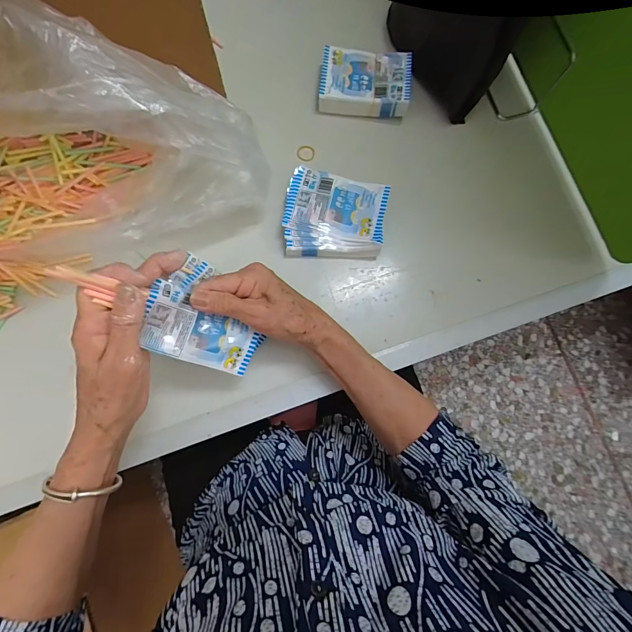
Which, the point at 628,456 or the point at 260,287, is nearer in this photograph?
the point at 260,287

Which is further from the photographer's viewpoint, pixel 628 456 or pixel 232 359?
pixel 628 456

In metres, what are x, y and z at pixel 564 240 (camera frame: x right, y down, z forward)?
(0.290, -0.088, 0.420)

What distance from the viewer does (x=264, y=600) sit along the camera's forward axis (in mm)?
248

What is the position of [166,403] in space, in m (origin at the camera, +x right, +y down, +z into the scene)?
(-0.159, 0.092, 0.382)

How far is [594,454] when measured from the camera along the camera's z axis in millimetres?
1059

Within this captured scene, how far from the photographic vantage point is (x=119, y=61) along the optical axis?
8.97 inches

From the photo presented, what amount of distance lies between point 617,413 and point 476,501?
1147 millimetres

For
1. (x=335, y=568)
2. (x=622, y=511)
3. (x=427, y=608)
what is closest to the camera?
(x=427, y=608)

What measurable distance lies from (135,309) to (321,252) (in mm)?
207

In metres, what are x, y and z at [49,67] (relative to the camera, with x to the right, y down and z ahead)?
(-0.159, -0.148, 0.215)

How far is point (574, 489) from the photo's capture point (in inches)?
40.62

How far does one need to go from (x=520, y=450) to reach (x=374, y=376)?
95.1cm

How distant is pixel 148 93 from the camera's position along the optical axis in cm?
23.0

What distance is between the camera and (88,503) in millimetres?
281

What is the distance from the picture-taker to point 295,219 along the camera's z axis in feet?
1.287

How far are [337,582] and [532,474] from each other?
1019 mm

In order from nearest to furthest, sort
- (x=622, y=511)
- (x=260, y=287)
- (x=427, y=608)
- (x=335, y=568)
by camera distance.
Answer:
(x=427, y=608) < (x=335, y=568) < (x=260, y=287) < (x=622, y=511)

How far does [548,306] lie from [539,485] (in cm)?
86.2

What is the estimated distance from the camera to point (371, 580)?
0.823 ft

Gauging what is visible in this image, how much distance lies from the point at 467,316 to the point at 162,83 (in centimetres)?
36.0

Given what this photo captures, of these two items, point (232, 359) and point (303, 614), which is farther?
point (232, 359)

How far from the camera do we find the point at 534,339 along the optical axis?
1099 millimetres
